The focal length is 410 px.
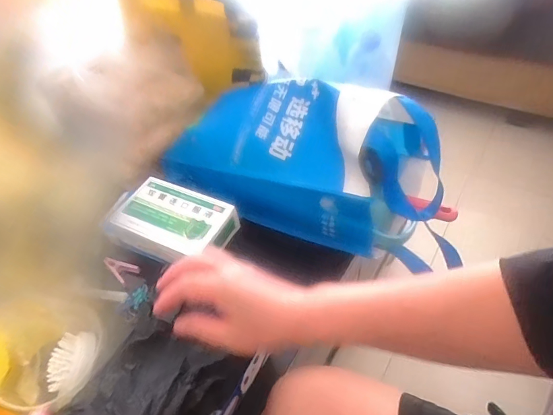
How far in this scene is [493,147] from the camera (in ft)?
4.41

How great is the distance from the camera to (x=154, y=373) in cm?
38.9

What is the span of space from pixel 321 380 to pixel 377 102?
310 millimetres

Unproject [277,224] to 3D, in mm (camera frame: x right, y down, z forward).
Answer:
(2, 23, 556)

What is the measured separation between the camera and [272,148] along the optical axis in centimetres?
53.7

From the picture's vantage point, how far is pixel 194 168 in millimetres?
591

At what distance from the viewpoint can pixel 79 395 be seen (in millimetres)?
383

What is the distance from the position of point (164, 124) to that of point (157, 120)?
0.038 ft

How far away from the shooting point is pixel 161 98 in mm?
617

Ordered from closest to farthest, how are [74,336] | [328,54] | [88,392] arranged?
1. [88,392]
2. [74,336]
3. [328,54]

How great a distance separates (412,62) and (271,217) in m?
1.02

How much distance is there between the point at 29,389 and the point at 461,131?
1330 mm

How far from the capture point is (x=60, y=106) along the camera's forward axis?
61.0 cm

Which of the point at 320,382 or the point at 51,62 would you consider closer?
the point at 320,382

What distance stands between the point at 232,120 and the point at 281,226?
16.6 centimetres

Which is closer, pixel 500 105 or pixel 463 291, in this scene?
pixel 463 291

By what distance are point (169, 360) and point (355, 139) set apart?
0.31 m

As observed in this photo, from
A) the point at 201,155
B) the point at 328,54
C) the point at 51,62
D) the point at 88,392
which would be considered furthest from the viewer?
the point at 51,62

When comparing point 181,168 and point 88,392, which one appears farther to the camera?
point 181,168

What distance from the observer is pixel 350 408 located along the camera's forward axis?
0.40 metres

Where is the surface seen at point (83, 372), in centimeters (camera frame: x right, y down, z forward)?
(-20.4, 17.5, 43.6)

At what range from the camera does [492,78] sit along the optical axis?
4.239 ft

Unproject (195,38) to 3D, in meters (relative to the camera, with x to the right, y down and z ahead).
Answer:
(-0.123, -0.258, 0.627)
